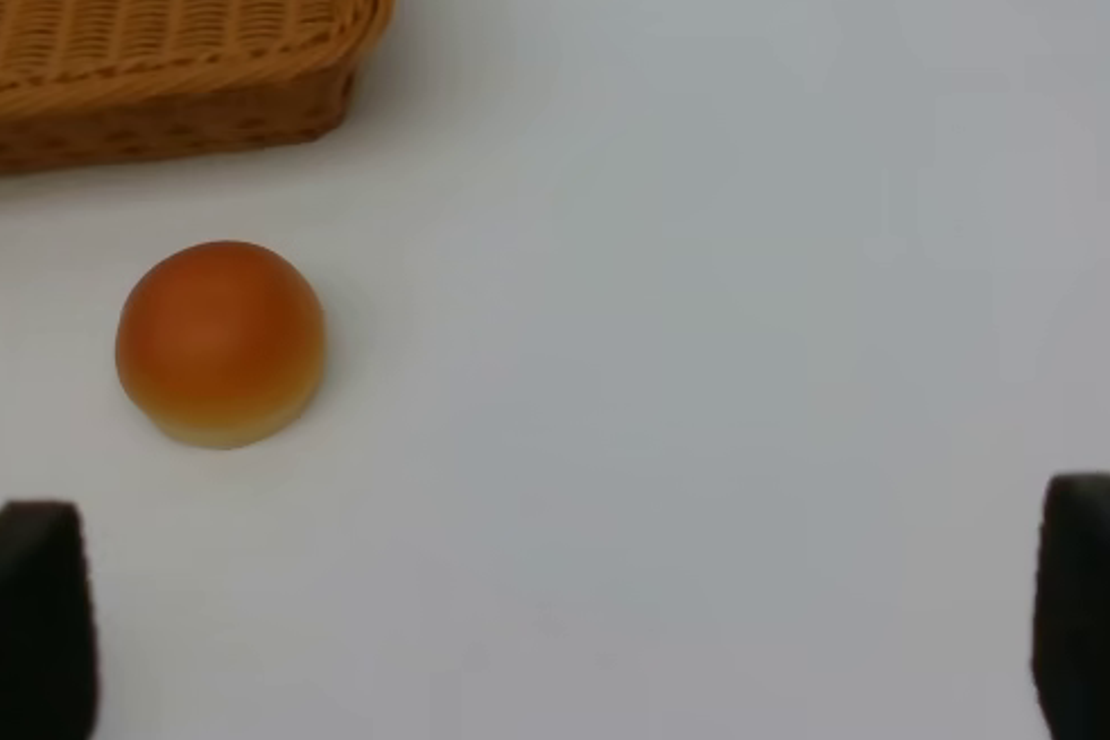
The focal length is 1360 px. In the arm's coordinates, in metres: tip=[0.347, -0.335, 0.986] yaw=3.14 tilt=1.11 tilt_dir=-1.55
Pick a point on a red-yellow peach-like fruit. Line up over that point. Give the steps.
Red-yellow peach-like fruit: at (220, 342)
Going straight down, the gripper lands: below the picture
Offset right in the picture ≈ -0.106 m
Offset up in the picture ≈ 0.191 m
Picture right, in the arm's axes = (cos(yaw), sin(yaw)) = (cos(3.14), sin(3.14)) = (-1.000, 0.002)
Picture up, in the arm's axes = (-sin(yaw), cos(yaw)) = (-0.002, -1.000)
Move = offset right × picture right + offset up × picture up = -0.106 × (-1.000, 0.002) + 0.191 × (-0.002, -1.000) = (0.106, -0.191) m
Goal = tip + move = (0.347, -0.335) + (0.106, -0.191) = (0.453, -0.526) m
Distance to move = √(0.106² + (-0.191)²) = 0.218 m
Lined up to begin with (within 0.02 m)? 0.218 ≥ 0.02, so no
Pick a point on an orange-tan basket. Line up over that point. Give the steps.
Orange-tan basket: at (89, 100)
Going straight down, the gripper lands: below the picture
Offset right in the picture ≈ -0.162 m
Offset up in the picture ≈ 0.288 m
Picture right, in the arm's axes = (cos(yaw), sin(yaw)) = (cos(3.14), sin(3.14)) = (-1.000, 0.002)
Picture up, in the arm's axes = (-sin(yaw), cos(yaw)) = (-0.002, -1.000)
Move = offset right × picture right + offset up × picture up = -0.162 × (-1.000, 0.002) + 0.288 × (-0.002, -1.000) = (0.161, -0.288) m
Goal = tip + move = (0.347, -0.335) + (0.161, -0.288) = (0.508, -0.623) m
Distance to move = √(0.161² + (-0.288)²) = 0.330 m
Lined up to begin with (within 0.02 m)? 0.330 ≥ 0.02, so no
